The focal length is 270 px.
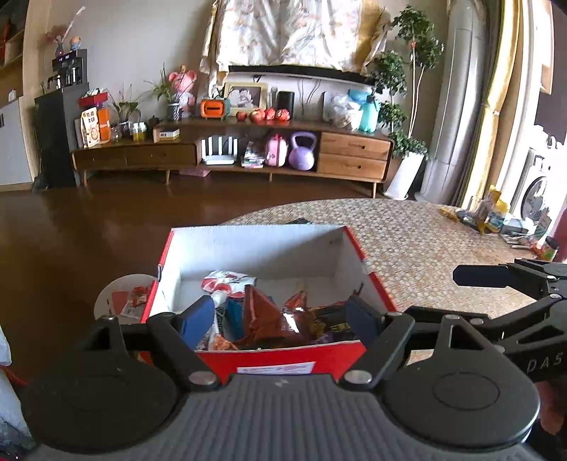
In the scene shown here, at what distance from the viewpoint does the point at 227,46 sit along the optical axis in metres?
1.475

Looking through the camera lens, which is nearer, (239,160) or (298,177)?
(239,160)

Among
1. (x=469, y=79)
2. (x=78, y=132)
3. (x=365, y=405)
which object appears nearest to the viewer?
(x=365, y=405)

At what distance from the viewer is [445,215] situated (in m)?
0.740

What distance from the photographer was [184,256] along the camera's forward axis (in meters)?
0.412

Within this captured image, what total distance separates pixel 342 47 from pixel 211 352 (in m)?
1.975

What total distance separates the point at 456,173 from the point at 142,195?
7.716 ft

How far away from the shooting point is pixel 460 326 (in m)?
0.073

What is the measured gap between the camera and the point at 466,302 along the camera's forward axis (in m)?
0.428

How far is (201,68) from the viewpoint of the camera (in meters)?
1.555

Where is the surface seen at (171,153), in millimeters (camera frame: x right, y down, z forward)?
(-782, -593, 1722)

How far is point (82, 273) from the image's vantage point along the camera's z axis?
1101mm

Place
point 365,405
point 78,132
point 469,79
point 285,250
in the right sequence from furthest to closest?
point 78,132, point 469,79, point 285,250, point 365,405

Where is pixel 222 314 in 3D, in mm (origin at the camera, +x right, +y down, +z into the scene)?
(-78, 104, 337)

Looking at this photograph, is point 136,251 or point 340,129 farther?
point 340,129

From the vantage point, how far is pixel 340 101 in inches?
63.75

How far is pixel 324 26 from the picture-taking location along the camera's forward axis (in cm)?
137.3

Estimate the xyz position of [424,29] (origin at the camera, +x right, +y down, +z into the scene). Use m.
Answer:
(0.953, -1.373, 1.162)

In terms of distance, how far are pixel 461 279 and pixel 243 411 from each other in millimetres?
223

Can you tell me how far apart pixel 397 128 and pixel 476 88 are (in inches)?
28.90

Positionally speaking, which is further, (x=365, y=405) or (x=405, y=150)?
(x=405, y=150)

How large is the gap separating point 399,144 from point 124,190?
2093 mm

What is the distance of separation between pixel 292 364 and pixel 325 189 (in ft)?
5.930
